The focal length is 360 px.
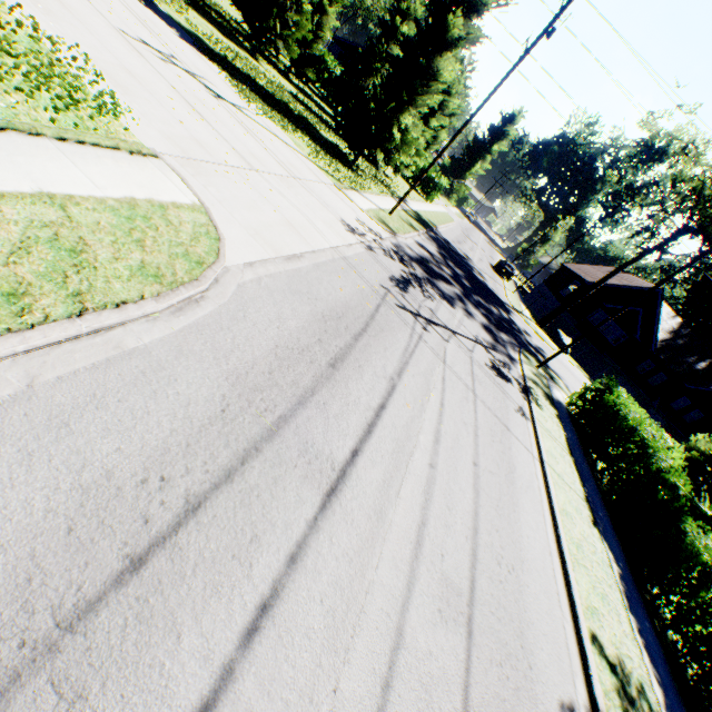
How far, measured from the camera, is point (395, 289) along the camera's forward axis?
482 inches

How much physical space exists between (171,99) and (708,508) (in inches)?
770

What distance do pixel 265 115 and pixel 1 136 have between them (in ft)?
44.2

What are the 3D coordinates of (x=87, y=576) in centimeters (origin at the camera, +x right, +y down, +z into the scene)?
(-206, 169, 273)

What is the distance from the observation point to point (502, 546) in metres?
6.68

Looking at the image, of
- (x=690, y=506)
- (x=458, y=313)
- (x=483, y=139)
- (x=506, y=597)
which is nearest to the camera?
(x=506, y=597)

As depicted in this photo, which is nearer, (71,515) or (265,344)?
(71,515)

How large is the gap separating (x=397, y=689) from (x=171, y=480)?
10.5ft

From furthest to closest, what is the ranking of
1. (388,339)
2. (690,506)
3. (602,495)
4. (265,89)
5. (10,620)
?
1. (265,89)
2. (602,495)
3. (690,506)
4. (388,339)
5. (10,620)

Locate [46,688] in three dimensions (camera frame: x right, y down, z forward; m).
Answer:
(-1.98, 2.13, 2.28)

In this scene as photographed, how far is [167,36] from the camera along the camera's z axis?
13625 millimetres

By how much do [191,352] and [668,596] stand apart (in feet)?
41.1

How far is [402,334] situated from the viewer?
10.1 metres

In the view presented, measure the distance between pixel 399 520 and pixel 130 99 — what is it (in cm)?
1067

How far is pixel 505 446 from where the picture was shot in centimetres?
990

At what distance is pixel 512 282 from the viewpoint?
155 ft

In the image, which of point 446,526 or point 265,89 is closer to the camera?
point 446,526

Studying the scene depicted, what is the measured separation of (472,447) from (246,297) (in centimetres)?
609

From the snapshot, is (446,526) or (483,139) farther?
(483,139)

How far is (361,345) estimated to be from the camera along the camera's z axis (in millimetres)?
8000

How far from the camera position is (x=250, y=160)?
11.0 meters

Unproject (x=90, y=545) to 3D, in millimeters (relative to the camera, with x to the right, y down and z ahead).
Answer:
(-2131, 1524, 2859)

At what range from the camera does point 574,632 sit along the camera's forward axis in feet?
21.3
